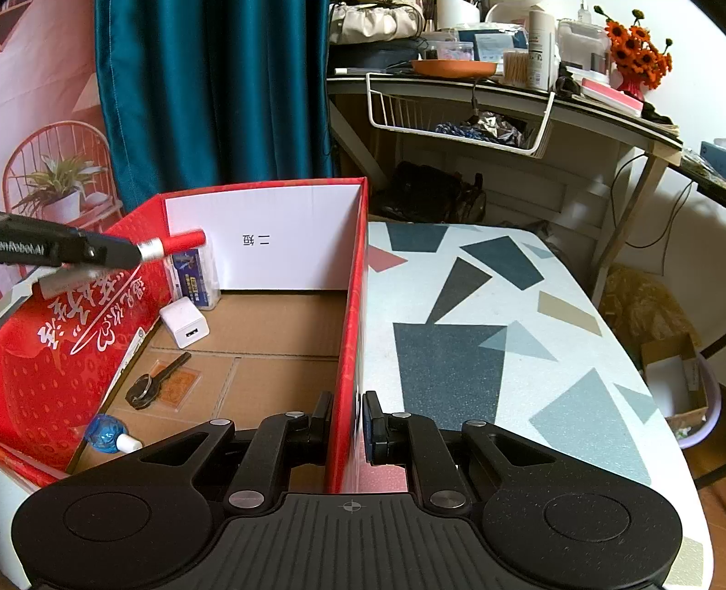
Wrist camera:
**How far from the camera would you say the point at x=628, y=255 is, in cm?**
Approximately 80.9 centimetres

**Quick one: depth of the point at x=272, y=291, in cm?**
Approximately 37.6 centimetres

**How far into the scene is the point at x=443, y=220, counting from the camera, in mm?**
Approximately 915 millimetres

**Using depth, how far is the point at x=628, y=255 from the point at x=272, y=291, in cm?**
Approximately 101.1 centimetres

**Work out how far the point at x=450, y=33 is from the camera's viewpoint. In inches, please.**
Approximately 25.3 inches

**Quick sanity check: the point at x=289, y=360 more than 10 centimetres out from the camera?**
Yes

